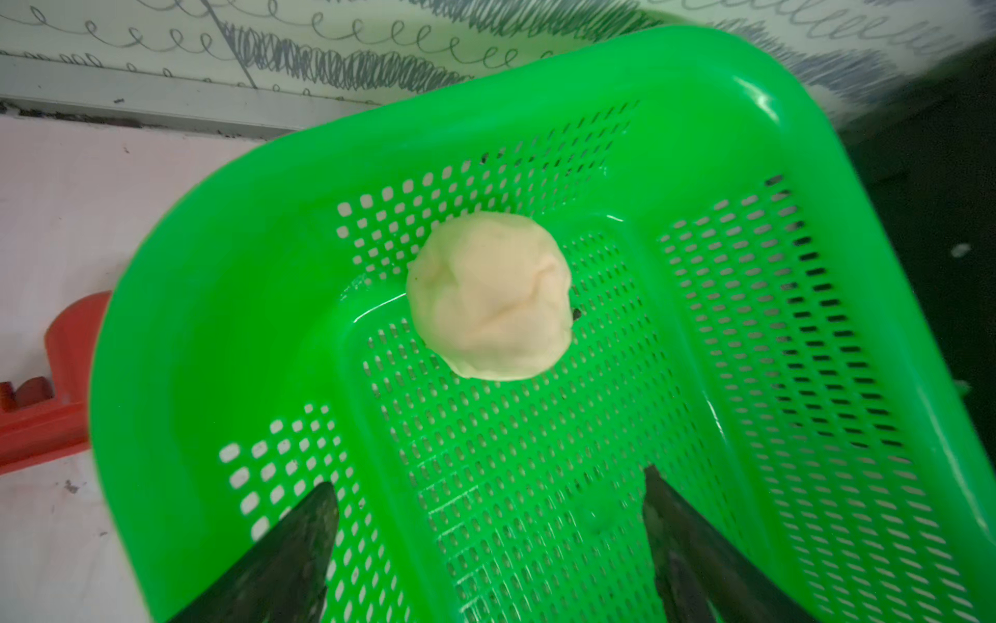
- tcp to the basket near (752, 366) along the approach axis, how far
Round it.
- Close to 4 inches.
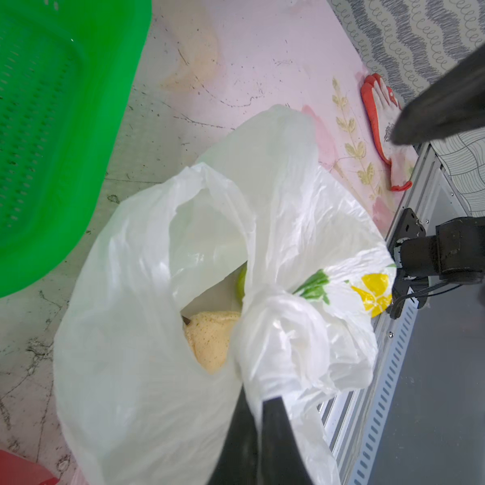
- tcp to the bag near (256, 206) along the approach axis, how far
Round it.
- Close to 3 inches.
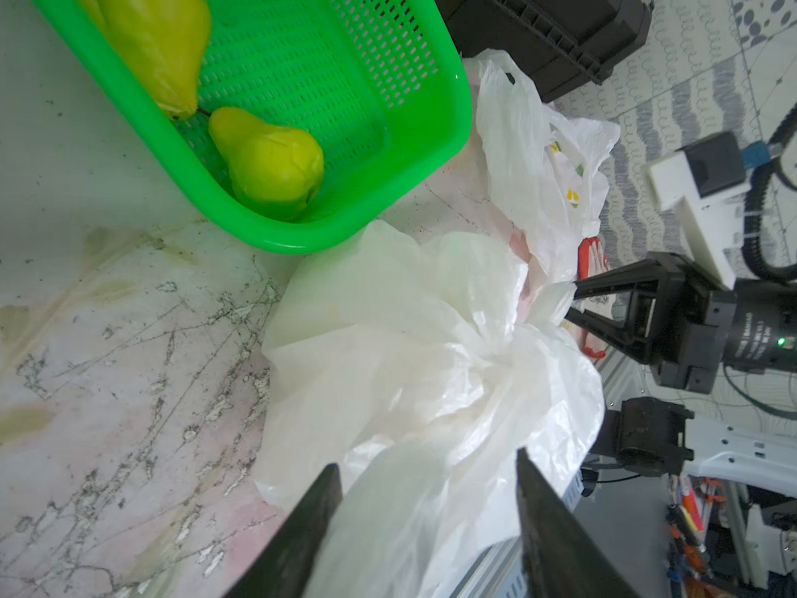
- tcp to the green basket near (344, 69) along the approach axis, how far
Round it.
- Close to 13 inches.
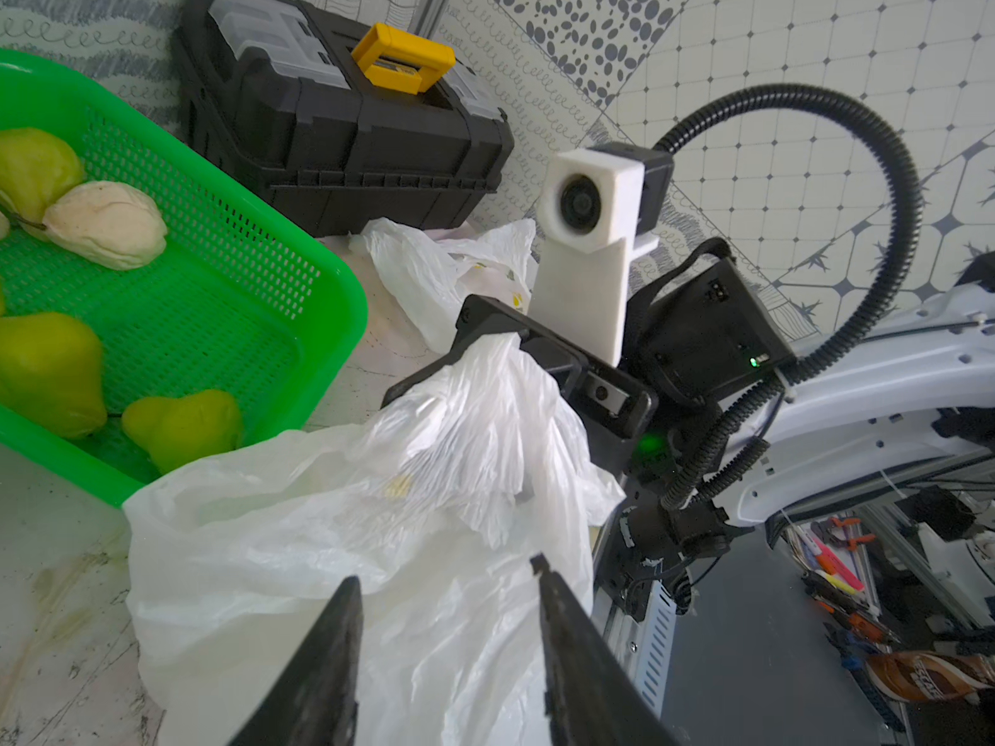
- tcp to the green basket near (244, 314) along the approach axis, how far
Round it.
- Close to 14 inches.
